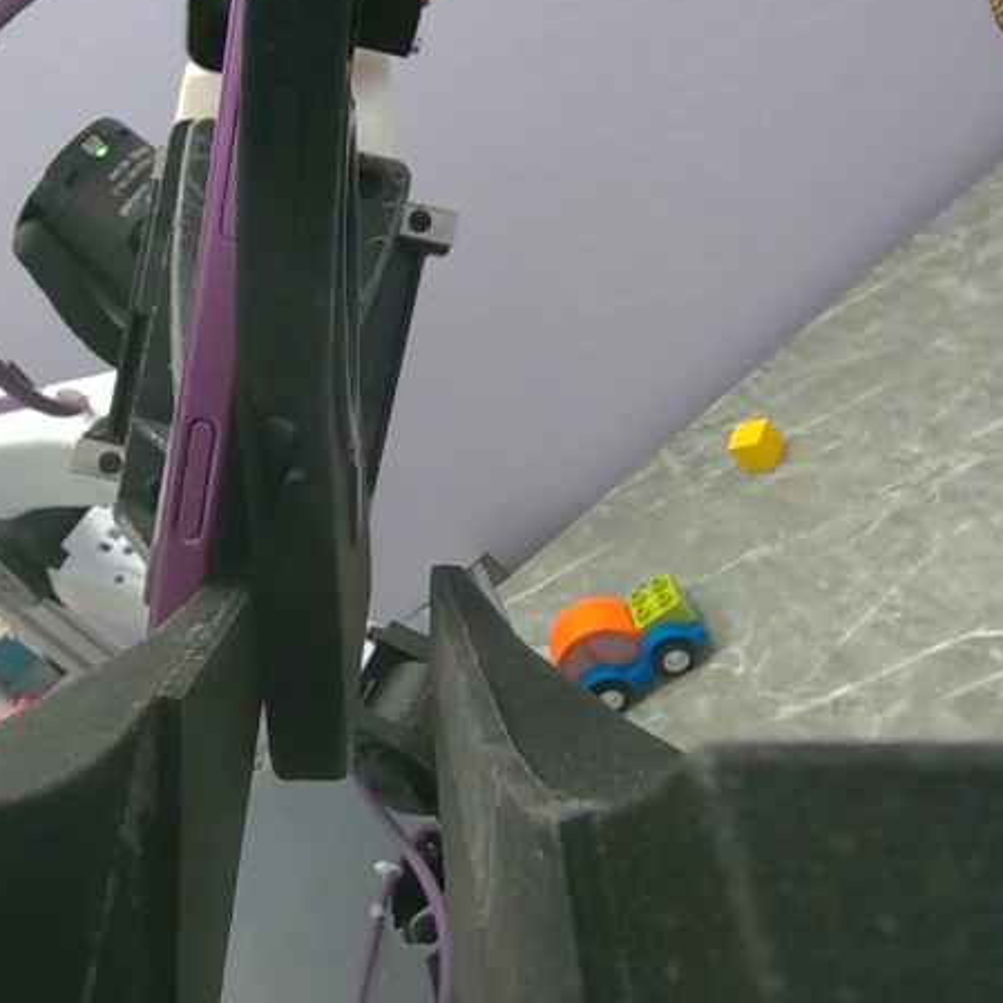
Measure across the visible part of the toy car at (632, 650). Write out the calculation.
True span ≈ 5.9 cm
Opposite edges: (601, 598), (652, 682)
Span in pixels = √((652 − 601)² + (682 − 598)²) = 98 px
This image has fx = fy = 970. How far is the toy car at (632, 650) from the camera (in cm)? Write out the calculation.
Distance = focal length × true span / span in pixels = 970 × 5.9 / 98 = 58.4 cm
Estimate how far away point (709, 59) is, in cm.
73.2
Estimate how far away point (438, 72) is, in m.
0.716
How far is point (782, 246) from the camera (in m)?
0.788
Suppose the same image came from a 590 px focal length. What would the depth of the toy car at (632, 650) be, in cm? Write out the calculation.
Distance = focal length × true span / span in pixels = 590 × 5.9 / 98 = 35.5 cm
